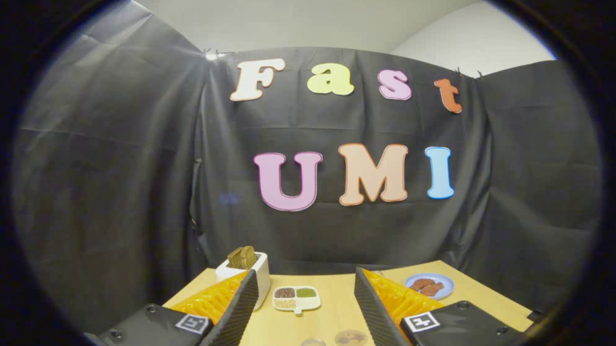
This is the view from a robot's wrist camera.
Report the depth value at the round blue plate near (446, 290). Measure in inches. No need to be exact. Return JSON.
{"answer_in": 18}
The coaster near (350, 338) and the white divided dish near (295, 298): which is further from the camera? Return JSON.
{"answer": "white divided dish"}
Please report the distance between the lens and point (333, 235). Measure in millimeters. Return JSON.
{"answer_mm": 865}
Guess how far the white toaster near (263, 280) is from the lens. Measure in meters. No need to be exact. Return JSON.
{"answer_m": 0.54}
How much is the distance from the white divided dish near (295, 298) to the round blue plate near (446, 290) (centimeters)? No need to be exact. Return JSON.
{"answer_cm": 54}
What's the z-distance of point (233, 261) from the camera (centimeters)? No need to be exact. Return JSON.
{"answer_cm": 52}
